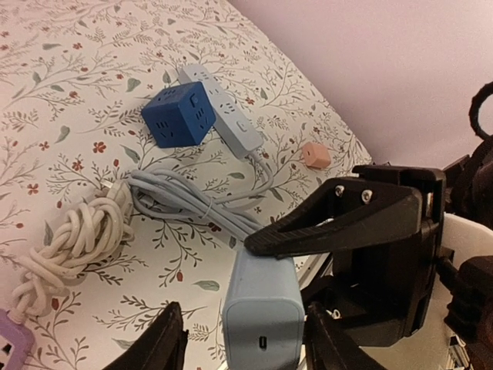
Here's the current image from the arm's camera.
Which ways, and how much each, should the gripper shift so its fingertips land on the plug at (233, 126)?
0.6 inches left / 0.1 inches up / 12.0 inches forward
Looking at the image, how far left or right of the fingertips is the dark blue cube socket at (179, 117)?
2.8 inches left
by how far is the dark blue cube socket at (179, 117) above or below the gripper axis in the wrist cam image
1.4 inches up
How far away along the pointing direction is the dark blue cube socket at (179, 117) from the gripper fingertips?
about 8.4 inches
